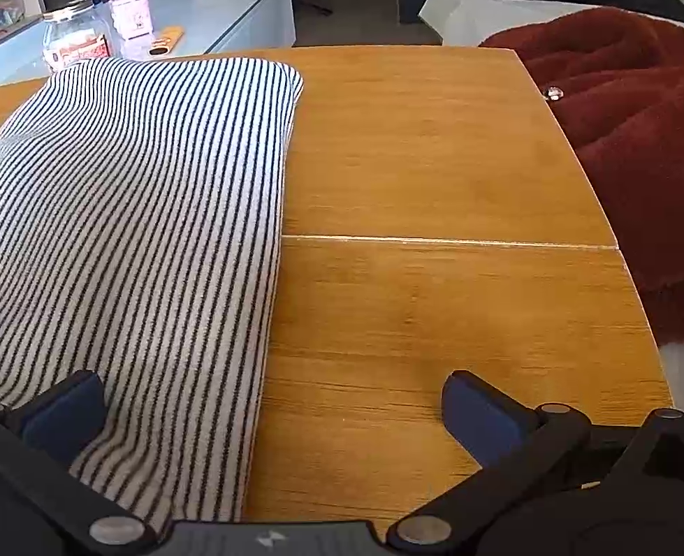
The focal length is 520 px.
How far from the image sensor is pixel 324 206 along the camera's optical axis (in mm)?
234

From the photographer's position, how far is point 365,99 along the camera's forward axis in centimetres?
31.9

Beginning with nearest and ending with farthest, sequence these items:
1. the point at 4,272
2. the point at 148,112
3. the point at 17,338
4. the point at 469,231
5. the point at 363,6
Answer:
the point at 17,338 < the point at 4,272 < the point at 469,231 < the point at 148,112 < the point at 363,6

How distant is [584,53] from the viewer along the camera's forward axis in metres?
0.449

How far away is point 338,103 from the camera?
0.318 m

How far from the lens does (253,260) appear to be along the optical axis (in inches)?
7.05

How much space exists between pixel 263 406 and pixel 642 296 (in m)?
0.208

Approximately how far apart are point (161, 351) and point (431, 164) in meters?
0.165

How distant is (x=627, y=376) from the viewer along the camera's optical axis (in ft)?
0.513

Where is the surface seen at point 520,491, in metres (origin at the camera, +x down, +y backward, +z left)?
(0.030, -0.066, -0.026)

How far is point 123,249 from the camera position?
179 mm

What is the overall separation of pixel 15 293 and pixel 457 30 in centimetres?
96.3

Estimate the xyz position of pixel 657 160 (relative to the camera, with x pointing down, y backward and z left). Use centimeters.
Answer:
(-6.1, -24.2, -17.5)

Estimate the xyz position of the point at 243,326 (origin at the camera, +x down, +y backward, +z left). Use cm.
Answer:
(1.5, -16.0, 3.0)

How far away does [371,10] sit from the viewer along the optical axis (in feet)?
7.556

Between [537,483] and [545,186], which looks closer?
[537,483]

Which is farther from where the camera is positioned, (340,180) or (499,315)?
(340,180)

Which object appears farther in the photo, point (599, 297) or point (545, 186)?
point (545, 186)

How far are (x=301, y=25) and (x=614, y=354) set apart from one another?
2.313 m

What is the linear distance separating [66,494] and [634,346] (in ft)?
0.582

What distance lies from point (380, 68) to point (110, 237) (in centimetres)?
25.2

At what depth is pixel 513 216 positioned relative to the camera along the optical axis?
223 mm

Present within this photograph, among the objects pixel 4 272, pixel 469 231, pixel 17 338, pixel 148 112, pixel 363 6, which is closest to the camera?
pixel 17 338
